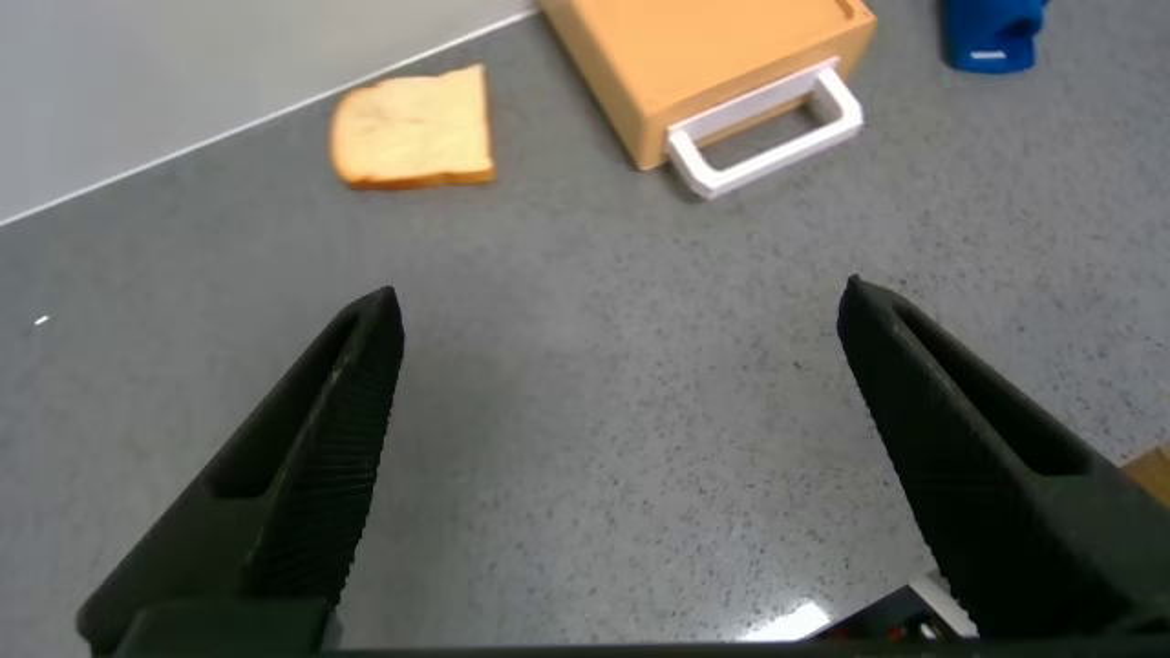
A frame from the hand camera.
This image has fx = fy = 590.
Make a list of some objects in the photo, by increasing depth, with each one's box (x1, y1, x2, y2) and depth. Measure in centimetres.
1. black plastic part: [837, 276, 1170, 638]; 6.8 cm
2. black plastic part: [79, 287, 404, 654]; 7.1 cm
3. bread slice: [331, 64, 495, 190]; 48.9 cm

